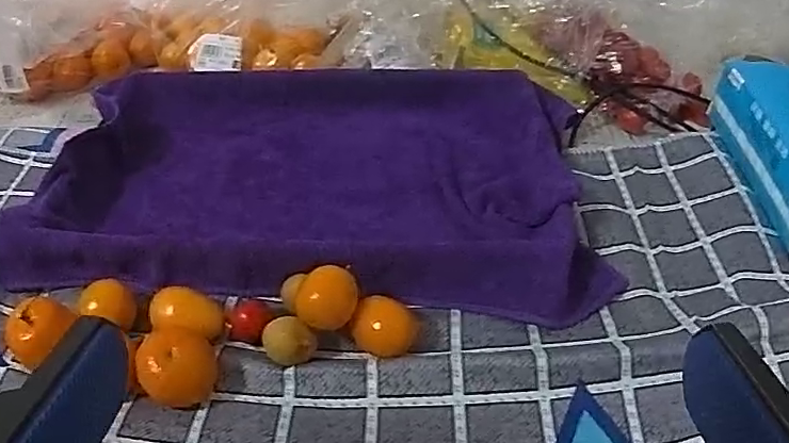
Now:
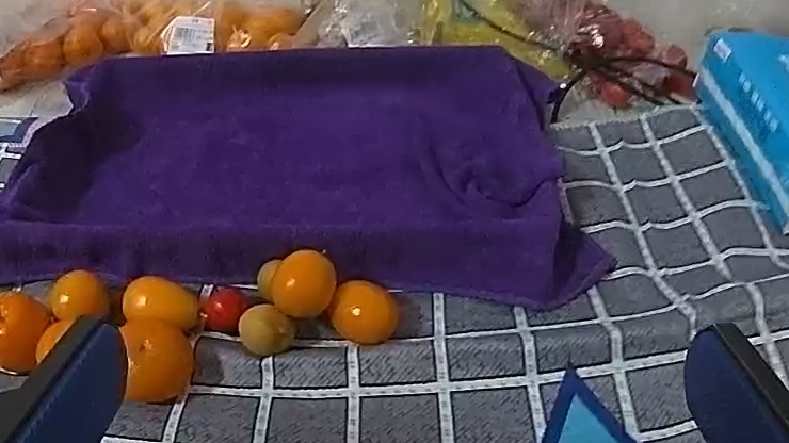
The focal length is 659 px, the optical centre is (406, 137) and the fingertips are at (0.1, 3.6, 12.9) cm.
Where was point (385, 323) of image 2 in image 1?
[403, 337]
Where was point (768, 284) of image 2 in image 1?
[773, 308]
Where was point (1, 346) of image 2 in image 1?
[28, 349]
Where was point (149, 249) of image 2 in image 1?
[177, 260]
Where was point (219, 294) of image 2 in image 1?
[244, 305]
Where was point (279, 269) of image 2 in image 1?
[304, 283]
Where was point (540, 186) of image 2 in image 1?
[556, 209]
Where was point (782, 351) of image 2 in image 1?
[785, 373]
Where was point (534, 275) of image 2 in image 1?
[549, 294]
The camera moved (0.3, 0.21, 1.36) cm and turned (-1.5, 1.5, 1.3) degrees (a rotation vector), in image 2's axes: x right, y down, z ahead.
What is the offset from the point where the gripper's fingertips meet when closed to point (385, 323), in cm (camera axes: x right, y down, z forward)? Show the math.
In image 1: (403, 337)
Lens distortion: small
Corrected for the turn = (403, 337) rotated by (1.5, -1.5, -1.3) degrees = (390, 319)
Parallax in x = 390 - 385 = 5 px, too small to triangulate
Estimated depth: about 31.2 cm
Right of the camera: about -1.0 cm
Down from the camera: about 9.1 cm
Offset = (right, down, depth) - fingertips = (-1.0, 9.1, 31.2) - (0.1, 3.6, 12.9) = (-1.1, 5.5, 18.3) cm
Between the fingers? no
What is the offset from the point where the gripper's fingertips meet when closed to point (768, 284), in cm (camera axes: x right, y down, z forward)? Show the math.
In image 1: (773, 308)
Lens distortion: too large to triangulate
Estimated depth: about 31.1 cm
Right of the camera: about 19.5 cm
Down from the camera: about 8.0 cm
Offset = (right, down, depth) - fingertips = (19.5, 8.0, 31.1) - (0.1, 3.6, 12.9) = (19.4, 4.4, 18.2) cm
Between the fingers? no
